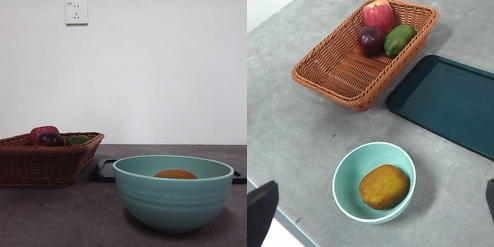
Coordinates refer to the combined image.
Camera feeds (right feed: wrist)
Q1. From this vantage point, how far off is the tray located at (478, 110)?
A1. Approximately 47.9 centimetres

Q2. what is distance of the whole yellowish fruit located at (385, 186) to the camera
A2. Approximately 39.4 centimetres

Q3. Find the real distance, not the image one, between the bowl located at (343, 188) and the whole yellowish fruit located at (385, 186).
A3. Approximately 6.4 centimetres

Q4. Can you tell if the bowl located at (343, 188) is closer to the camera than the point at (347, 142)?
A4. Yes

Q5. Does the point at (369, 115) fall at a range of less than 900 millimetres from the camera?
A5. Yes

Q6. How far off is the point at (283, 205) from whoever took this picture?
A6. Approximately 46.6 centimetres

